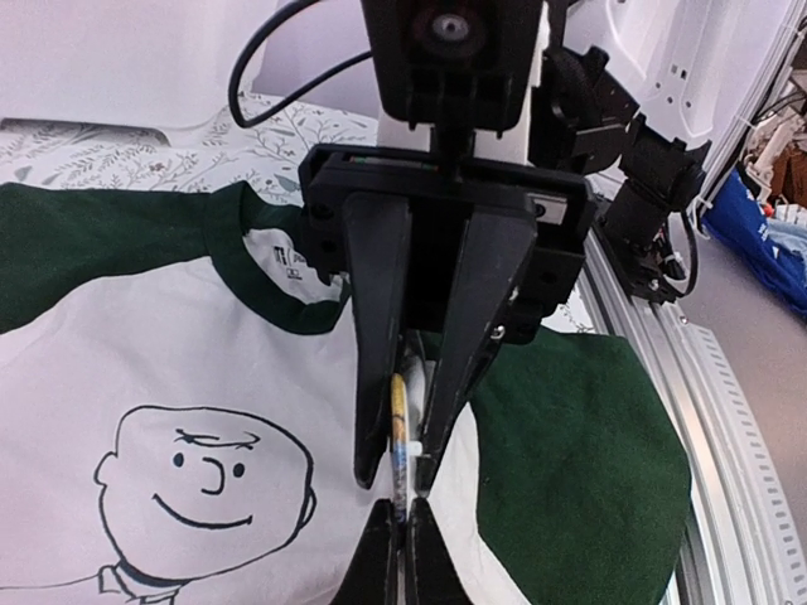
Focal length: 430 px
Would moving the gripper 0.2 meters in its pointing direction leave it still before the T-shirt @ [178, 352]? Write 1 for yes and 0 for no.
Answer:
0
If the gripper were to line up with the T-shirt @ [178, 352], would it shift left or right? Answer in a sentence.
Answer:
The lateral correction needed for the T-shirt @ [178, 352] is to the left.
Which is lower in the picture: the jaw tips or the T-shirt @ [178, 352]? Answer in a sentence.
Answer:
In the picture, the jaw tips appear lower than the T-shirt @ [178, 352].
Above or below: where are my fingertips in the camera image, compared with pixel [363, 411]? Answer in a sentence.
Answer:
The fingertips appear below pixel [363, 411] in the camera image.
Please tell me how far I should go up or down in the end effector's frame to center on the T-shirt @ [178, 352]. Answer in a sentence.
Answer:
For the arm to point straight at the T-shirt @ [178, 352], its up/down shift in the gripper's frame is 0.023 meters down.
